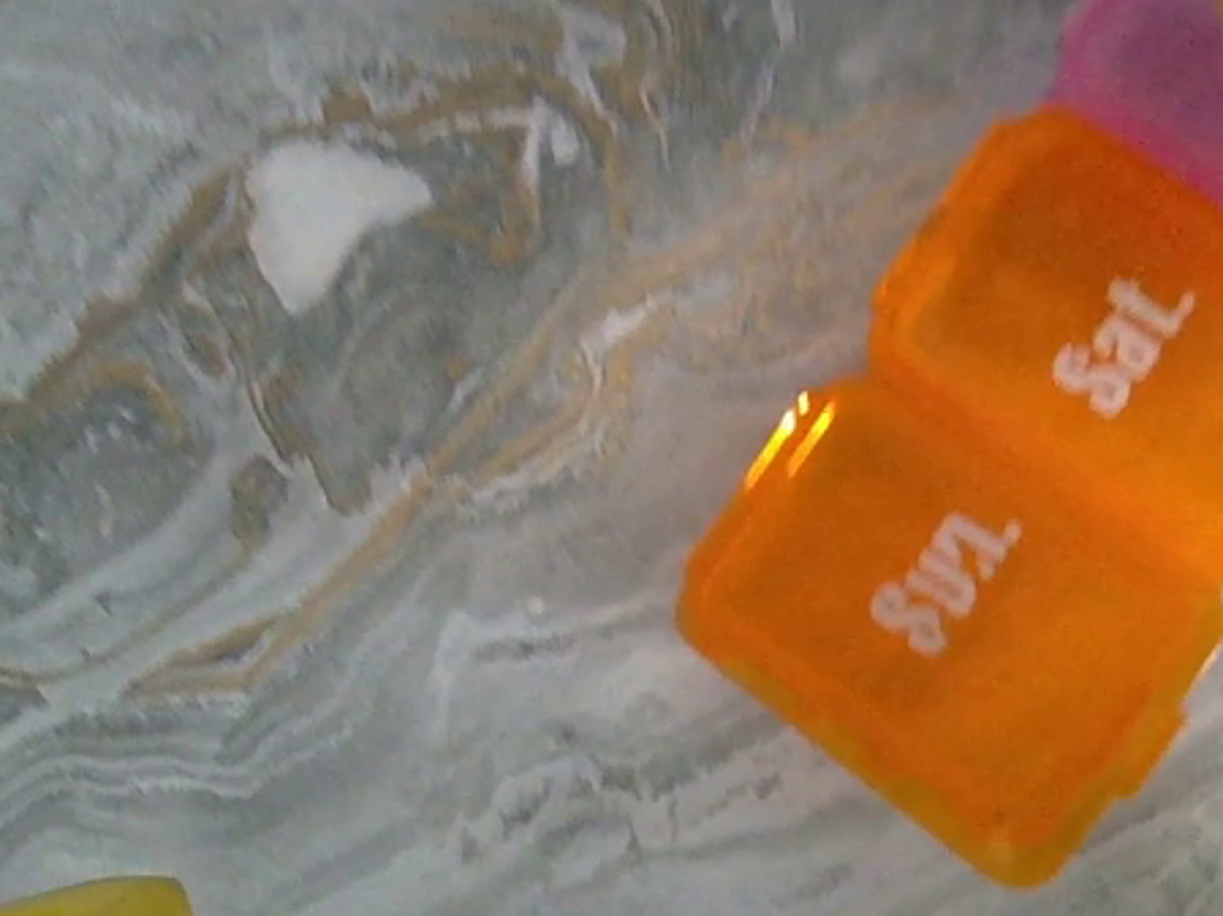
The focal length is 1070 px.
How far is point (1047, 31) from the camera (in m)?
0.115
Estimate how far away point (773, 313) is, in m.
0.118
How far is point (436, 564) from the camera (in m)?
0.121
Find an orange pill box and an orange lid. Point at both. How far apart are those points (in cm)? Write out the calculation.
Orange pill box: pixel (930, 604), depth: about 9.3 cm
Orange lid: pixel (1077, 305), depth: about 9.3 cm
Offset in the image plane: about 2.9 cm
Depth offset = 9.3 - 9.3 = 0.0 cm
Straight-line distance = sqrt(offset in the image plane^2 + depth offset^2) = sqrt(2.9^2 + 0.0^2) = 2.9 cm
